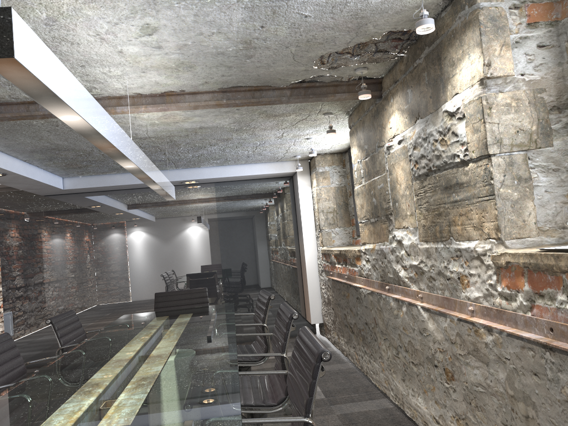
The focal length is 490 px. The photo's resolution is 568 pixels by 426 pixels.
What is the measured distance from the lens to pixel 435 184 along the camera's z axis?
95.9 inches

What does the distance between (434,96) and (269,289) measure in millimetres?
4181

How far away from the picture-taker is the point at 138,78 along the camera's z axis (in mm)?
2703

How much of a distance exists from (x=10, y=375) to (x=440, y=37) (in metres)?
2.66

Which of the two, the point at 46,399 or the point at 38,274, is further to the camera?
the point at 38,274

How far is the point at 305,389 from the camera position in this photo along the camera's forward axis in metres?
1.59

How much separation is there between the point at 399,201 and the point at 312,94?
0.87 meters

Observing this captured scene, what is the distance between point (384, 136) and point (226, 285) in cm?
354

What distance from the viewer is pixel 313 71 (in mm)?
2862

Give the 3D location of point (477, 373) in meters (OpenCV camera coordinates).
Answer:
(0.84, 0.70, 2.14)

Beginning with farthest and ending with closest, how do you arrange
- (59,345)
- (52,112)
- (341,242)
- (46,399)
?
(341,242) > (59,345) > (46,399) > (52,112)

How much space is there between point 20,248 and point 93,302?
1.07 meters

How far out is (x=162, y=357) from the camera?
88.5 inches

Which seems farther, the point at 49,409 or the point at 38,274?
the point at 38,274

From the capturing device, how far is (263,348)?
3.36 m

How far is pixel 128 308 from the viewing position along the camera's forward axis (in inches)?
235

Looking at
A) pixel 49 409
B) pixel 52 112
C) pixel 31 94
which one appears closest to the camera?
pixel 31 94

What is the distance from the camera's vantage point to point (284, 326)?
2458mm

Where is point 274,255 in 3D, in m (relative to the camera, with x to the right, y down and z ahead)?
(-0.12, 0.54, 6.19)

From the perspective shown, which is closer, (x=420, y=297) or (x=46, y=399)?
(x=46, y=399)

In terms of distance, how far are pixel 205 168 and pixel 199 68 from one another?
3197mm

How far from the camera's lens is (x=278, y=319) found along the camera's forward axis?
9.12 ft

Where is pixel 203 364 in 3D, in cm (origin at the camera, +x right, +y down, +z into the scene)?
(-33, 63, 204)
